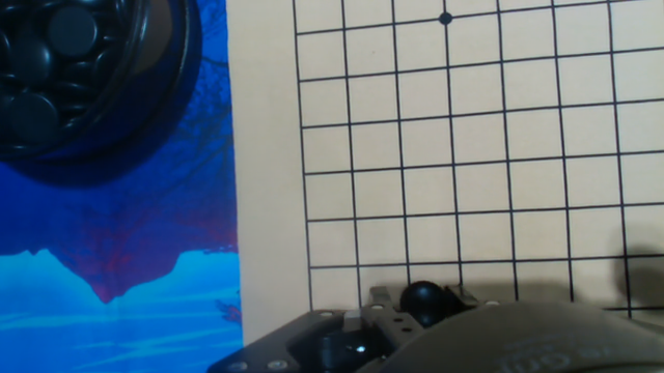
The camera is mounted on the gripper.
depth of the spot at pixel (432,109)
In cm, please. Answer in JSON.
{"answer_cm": 21.9}
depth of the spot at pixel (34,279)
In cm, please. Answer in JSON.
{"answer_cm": 24.7}
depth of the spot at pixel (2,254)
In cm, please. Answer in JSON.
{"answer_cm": 24.9}
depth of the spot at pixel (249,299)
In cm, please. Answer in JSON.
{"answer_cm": 23.1}
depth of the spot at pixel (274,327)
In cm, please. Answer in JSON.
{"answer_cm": 22.9}
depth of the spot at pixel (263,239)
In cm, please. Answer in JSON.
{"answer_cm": 23.0}
